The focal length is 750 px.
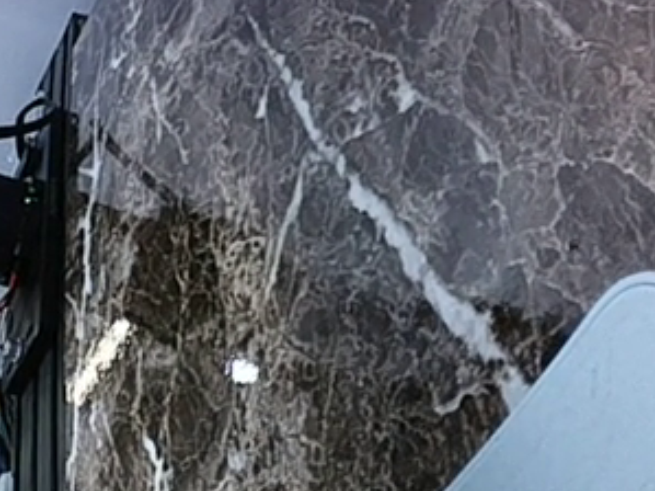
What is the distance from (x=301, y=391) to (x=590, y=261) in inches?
3.17

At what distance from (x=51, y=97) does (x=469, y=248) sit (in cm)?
46.8

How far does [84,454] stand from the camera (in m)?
0.278

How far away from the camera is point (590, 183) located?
0.396 feet

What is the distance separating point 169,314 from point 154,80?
13.2 cm

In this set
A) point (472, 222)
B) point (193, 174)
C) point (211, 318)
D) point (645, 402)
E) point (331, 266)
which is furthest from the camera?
point (193, 174)

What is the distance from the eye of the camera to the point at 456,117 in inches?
6.05

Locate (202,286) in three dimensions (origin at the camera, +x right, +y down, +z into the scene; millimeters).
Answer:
(-39, 13, 231)

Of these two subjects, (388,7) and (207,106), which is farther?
(207,106)

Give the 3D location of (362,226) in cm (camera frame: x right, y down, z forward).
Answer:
(0.8, -0.4, 17.1)

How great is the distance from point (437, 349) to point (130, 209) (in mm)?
201

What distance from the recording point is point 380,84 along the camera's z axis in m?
0.180

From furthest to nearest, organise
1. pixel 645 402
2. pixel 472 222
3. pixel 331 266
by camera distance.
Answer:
pixel 331 266, pixel 472 222, pixel 645 402

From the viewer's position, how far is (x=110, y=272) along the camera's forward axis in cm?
30.8

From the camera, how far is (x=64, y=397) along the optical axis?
12.49 inches

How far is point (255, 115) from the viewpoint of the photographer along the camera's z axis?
23.3 cm

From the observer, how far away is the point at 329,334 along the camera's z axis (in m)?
0.170

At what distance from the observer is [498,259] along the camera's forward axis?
0.134 m

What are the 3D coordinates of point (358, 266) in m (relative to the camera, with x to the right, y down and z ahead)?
(0.007, 0.005, 0.168)

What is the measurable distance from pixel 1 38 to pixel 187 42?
331 mm

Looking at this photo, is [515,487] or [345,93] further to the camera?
[345,93]

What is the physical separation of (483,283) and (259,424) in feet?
0.248

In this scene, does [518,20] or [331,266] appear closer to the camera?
[518,20]
